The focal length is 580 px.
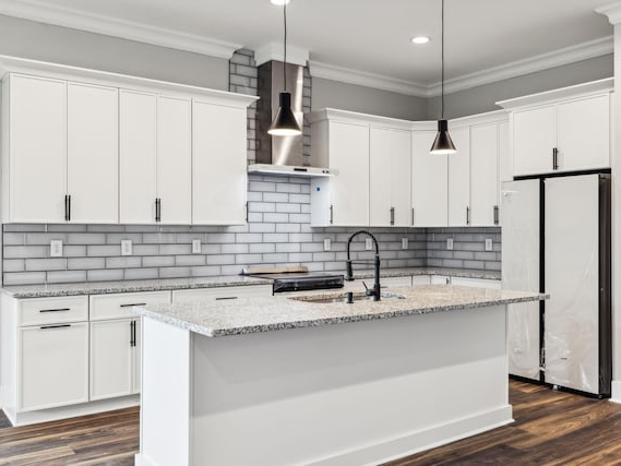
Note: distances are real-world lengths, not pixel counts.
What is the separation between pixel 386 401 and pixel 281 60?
323 centimetres

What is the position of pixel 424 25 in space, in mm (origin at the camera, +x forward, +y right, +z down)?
(4684, 913, -1667)

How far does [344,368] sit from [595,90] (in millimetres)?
3061

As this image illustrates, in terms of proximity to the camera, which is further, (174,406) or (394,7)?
(394,7)

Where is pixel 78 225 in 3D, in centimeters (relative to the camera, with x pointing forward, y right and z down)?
(448, -177, -6)

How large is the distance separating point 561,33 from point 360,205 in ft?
7.51

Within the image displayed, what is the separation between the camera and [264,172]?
524 centimetres

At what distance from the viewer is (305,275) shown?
5115mm

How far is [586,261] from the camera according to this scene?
14.5ft

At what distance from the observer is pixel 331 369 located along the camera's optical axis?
3.02m

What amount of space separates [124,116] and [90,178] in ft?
1.75

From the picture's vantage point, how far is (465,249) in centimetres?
624

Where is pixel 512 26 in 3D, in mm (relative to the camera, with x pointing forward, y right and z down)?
(4667, 1622, -1657)

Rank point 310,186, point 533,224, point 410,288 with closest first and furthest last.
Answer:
point 410,288
point 533,224
point 310,186

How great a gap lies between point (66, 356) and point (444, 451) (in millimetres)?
2516

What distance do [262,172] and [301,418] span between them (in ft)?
9.10

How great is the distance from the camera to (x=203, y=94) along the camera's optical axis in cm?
469

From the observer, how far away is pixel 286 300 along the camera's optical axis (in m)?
3.29

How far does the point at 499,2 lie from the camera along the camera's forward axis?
418 cm

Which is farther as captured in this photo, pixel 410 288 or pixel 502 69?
pixel 502 69

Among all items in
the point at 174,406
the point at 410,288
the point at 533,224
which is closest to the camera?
the point at 174,406

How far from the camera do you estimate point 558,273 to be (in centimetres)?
461
